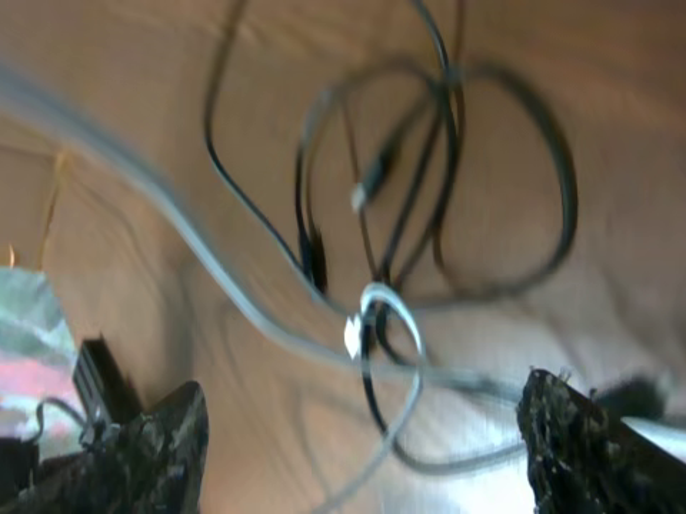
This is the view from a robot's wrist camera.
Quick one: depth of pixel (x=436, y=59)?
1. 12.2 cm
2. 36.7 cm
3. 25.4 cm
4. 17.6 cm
3.

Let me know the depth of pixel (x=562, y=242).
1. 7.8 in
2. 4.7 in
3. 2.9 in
1.

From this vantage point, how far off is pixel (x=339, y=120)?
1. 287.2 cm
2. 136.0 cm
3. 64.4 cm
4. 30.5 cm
4.

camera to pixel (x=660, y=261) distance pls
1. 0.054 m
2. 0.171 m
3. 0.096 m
2.

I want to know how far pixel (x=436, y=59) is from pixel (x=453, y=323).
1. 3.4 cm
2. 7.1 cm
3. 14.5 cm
3.

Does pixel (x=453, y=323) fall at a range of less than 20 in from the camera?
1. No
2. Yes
2.

